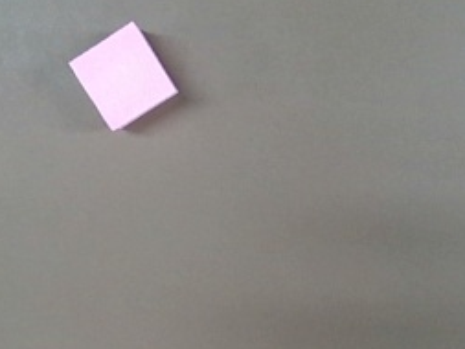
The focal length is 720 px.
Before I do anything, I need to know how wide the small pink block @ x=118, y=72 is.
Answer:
5.9 centimetres, roughly.
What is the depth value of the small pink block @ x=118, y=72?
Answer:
Roughly 55.9 centimetres.
